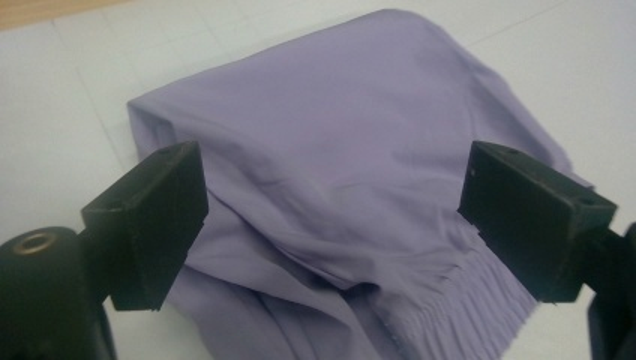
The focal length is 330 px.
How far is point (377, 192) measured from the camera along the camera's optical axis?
169 millimetres

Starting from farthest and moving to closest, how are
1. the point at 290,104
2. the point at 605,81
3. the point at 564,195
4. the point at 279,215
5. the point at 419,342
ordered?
the point at 605,81, the point at 290,104, the point at 279,215, the point at 419,342, the point at 564,195

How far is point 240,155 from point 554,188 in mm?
130

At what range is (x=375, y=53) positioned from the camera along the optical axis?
208mm

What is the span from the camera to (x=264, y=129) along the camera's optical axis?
0.171 m

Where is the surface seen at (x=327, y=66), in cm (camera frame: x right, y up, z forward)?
(0.6, 6.9, 19.7)

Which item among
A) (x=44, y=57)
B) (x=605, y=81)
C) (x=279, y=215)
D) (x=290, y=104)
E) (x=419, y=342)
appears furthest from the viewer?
(x=605, y=81)

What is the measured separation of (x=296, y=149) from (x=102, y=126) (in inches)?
4.58

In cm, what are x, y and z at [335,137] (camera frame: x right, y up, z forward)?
(0.9, 2.4, 18.1)

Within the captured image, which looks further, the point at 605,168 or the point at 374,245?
the point at 605,168

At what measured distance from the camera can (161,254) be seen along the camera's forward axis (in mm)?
74

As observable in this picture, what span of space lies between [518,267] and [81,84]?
0.798 feet

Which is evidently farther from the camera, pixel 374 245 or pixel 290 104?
pixel 290 104

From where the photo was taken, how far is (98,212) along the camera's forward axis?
0.206ft

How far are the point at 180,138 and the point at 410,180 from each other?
12.1 cm

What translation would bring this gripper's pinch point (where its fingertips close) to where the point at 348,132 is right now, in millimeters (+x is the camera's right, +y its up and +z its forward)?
(13, 22, 77)

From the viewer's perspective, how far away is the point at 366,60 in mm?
205

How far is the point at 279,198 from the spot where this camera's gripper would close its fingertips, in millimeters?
57

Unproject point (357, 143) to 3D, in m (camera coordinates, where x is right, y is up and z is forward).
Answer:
(0.022, 0.021, 0.183)

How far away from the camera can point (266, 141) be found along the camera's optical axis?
168mm

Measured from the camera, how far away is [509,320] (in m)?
0.145

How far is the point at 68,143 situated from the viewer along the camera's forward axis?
181 millimetres

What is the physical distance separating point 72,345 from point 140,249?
0.022m

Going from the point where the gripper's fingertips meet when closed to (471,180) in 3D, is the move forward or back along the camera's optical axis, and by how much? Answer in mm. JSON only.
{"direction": "back", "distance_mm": 17}

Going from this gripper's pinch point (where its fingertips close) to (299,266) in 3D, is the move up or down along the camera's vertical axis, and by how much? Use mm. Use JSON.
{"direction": "down", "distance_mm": 43}

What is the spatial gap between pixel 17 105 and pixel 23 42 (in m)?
0.053

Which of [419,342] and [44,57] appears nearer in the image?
[419,342]
